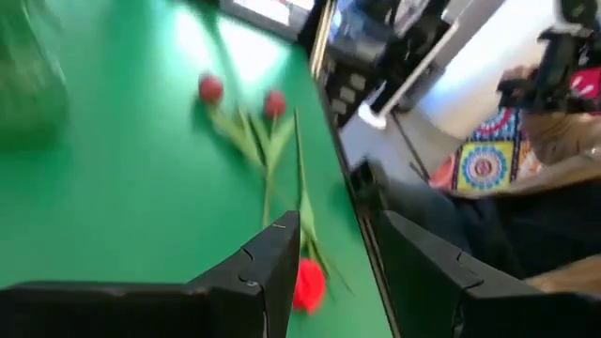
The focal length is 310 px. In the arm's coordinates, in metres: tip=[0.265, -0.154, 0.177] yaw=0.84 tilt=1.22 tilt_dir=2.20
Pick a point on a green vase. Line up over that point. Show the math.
Green vase: at (32, 84)
Where the gripper would land: below the picture
Offset right in the picture ≈ -0.178 m
Offset up in the picture ≈ 0.143 m
Picture right, in the arm's axes = (cos(yaw), sin(yaw)) = (cos(0.84), sin(0.84)) = (0.667, 0.745)
Picture up, in the arm's axes = (-sin(yaw), cos(yaw)) = (-0.745, 0.667)
Move = offset right × picture right + offset up × picture up = -0.178 × (0.667, 0.745) + 0.143 × (-0.745, 0.667) = (-0.225, -0.037) m
New position = tip + move = (0.265, -0.154) + (-0.225, -0.037) = (0.040, -0.191) m
Distance to move = √((-0.225)² + (-0.037)²) = 0.228 m
Lined up to begin with (within 0.02 m)? 0.228 ≥ 0.02, so no
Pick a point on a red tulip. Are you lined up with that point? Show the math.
Red tulip: at (310, 287)
Where the gripper would land: below the picture
Offset right in the picture ≈ 0.087 m
Offset up in the picture ≈ 0.065 m
Picture right, in the arm's axes = (cos(yaw), sin(yaw)) = (cos(0.84), sin(0.84)) = (0.667, 0.745)
Picture up, in the arm's axes = (-sin(yaw), cos(yaw)) = (-0.745, 0.667)
Move = offset right × picture right + offset up × picture up = 0.087 × (0.667, 0.745) + 0.065 × (-0.745, 0.667) = (0.010, 0.108) m
New position = tip + move = (0.265, -0.154) + (0.010, 0.108) = (0.275, -0.046) m
Distance to move = √(0.010² + 0.108²) = 0.108 m
Lined up (within 0.02 m)? 0.108 ≥ 0.02, so no
